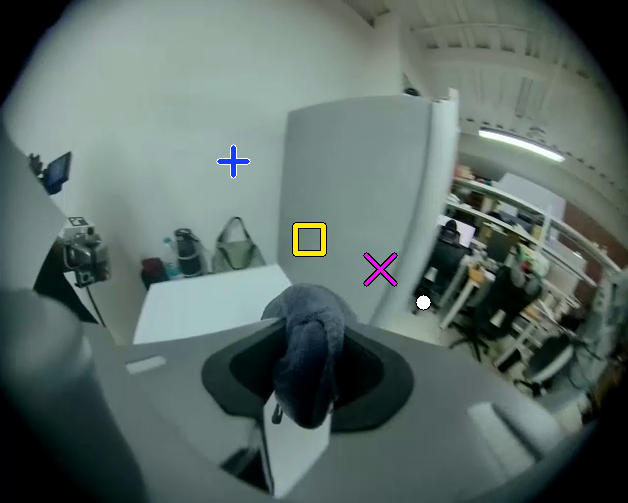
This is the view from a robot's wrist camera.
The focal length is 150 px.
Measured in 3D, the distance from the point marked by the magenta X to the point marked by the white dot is 197cm.
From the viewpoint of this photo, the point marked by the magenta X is 40cm away.
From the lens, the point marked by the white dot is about 170cm away.
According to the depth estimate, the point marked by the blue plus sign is 53cm from the camera.
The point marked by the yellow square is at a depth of 56cm.
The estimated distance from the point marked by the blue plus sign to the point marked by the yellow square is 46cm.
